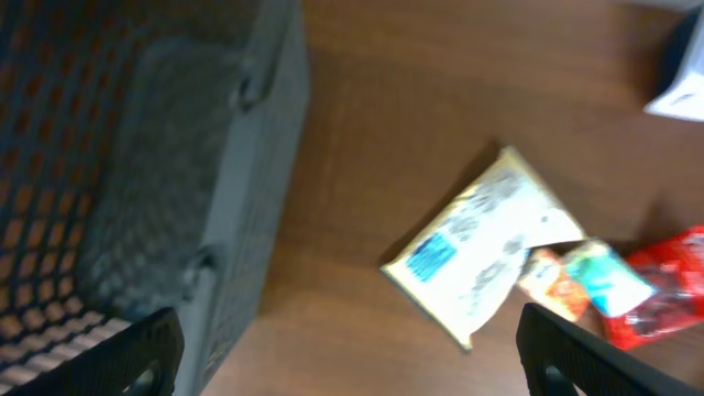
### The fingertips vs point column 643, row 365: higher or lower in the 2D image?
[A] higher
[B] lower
[A] higher

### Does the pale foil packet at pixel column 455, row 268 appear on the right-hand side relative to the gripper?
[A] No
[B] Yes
[B] Yes

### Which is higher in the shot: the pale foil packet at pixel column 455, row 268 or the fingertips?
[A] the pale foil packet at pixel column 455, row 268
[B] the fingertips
[A] the pale foil packet at pixel column 455, row 268

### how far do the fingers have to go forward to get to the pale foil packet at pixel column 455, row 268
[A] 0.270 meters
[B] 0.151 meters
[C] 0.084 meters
[A] 0.270 meters

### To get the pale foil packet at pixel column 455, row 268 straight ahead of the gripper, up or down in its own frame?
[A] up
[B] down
[B] down

